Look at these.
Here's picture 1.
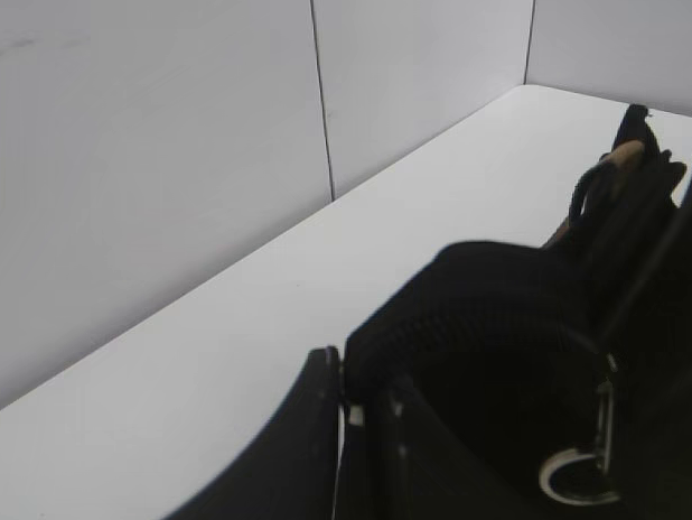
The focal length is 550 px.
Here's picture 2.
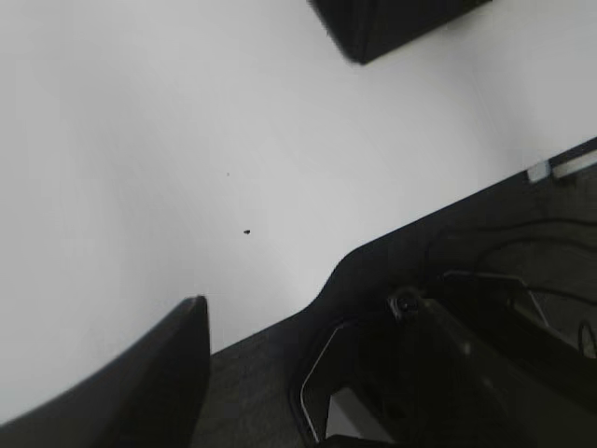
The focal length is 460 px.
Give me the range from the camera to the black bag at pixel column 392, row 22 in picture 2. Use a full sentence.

The depth of the black bag at pixel column 392, row 22 in picture 2 is 35.9 cm.

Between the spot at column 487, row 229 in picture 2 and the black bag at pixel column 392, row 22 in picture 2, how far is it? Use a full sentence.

The black bag at pixel column 392, row 22 in picture 2 and the spot at column 487, row 229 in picture 2 sit about 96.5 cm from each other.

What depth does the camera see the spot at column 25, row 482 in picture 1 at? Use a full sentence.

The spot at column 25, row 482 in picture 1 is at a depth of 34.8 cm.

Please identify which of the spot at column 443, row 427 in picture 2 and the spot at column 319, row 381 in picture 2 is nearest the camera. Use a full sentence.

Of the two, the spot at column 443, row 427 in picture 2 and the spot at column 319, row 381 in picture 2, the one nearest the camera is the spot at column 443, row 427 in picture 2.

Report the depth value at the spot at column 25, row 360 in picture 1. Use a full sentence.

The spot at column 25, row 360 in picture 1 lies at roughly 41.8 cm from the camera.

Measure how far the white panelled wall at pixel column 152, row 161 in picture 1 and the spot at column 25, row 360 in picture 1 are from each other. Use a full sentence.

The distance separating the white panelled wall at pixel column 152, row 161 in picture 1 and the spot at column 25, row 360 in picture 1 is roughly 17.8 cm.

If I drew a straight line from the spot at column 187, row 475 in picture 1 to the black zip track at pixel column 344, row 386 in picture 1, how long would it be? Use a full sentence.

In the real scene, the spot at column 187, row 475 in picture 1 and the black zip track at pixel column 344, row 386 in picture 1 are separated by 28.9 cm, point to point.

